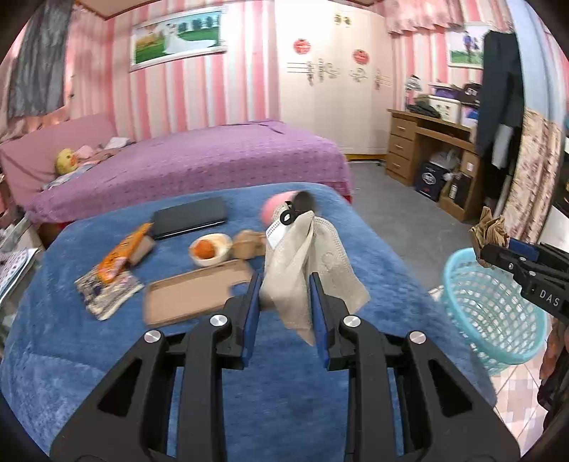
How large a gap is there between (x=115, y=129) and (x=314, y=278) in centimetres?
335.2

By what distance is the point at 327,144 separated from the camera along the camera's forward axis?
42.38 inches

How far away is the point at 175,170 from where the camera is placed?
35.69 inches

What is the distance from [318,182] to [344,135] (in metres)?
1.700

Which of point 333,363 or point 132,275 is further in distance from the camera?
point 132,275

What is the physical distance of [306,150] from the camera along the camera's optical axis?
3.365ft

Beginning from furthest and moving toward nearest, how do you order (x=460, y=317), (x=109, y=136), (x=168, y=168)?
(x=109, y=136) > (x=168, y=168) > (x=460, y=317)

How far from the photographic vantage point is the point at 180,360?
6.1cm

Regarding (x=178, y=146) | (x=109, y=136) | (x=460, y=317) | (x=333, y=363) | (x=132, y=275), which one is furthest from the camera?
(x=109, y=136)

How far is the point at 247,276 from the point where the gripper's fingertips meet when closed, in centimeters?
15.9

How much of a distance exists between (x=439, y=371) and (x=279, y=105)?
8.036 feet

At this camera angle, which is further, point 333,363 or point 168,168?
point 168,168

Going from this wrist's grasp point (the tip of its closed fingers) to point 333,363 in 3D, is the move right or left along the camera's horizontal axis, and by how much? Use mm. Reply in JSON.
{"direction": "right", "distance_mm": 17}

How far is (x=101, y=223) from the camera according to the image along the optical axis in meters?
0.382

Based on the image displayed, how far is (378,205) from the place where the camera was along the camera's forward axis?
61.41 inches

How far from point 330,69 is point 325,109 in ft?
1.688

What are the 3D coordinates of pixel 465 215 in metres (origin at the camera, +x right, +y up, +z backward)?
(1.426, 0.088, -1.294)

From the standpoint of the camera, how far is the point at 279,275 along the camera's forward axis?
0.112m

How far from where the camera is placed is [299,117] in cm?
221.1

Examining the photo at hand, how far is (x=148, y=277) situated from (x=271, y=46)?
2.847 meters

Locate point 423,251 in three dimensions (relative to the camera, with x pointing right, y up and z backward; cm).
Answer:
(79.6, -14.4, -107.5)

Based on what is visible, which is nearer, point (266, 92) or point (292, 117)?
point (292, 117)

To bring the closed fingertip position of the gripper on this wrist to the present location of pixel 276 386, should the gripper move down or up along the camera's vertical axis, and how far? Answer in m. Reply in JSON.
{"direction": "down", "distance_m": 0.109}

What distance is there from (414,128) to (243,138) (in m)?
1.543

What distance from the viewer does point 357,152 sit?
8.488 feet

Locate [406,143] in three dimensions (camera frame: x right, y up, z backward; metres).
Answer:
(1.181, 0.807, -1.788)

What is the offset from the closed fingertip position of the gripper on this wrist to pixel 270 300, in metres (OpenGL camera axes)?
(-0.006, -0.002, 0.027)
